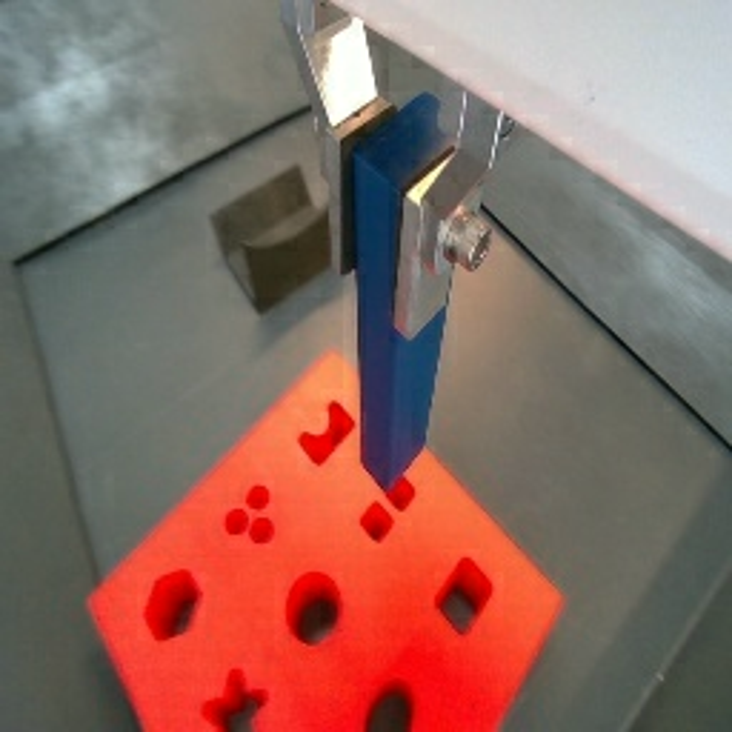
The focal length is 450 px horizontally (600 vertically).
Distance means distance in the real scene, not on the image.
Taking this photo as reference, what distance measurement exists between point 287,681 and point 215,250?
1.238ft

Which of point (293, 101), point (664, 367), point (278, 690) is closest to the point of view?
point (278, 690)

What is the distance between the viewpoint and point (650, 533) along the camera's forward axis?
36.5cm

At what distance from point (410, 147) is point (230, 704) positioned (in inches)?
11.04

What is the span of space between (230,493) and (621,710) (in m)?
0.301

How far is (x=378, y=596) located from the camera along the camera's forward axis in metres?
0.300

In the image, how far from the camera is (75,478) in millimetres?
399

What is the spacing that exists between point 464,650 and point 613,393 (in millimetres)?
256

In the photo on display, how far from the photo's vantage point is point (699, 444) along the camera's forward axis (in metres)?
0.400

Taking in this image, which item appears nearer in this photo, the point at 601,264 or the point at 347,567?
the point at 347,567

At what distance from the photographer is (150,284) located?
0.506m

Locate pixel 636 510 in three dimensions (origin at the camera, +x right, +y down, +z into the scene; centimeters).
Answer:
(23.5, 9.0, 37.4)

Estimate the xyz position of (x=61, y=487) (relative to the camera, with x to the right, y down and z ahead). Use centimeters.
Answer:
(-25.3, 7.6, 37.9)

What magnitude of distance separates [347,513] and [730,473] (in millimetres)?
339

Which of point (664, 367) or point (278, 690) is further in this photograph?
point (664, 367)

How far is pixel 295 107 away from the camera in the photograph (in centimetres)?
65.0

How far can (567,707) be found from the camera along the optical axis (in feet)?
1.021

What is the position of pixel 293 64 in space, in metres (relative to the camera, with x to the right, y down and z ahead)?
(-0.093, -0.330, 0.642)

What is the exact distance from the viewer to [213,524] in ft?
1.063

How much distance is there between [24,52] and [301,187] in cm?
33.8

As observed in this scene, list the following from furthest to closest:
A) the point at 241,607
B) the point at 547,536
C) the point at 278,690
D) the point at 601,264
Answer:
the point at 601,264, the point at 547,536, the point at 241,607, the point at 278,690

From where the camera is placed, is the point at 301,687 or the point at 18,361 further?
the point at 18,361

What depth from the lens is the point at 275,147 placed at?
620mm
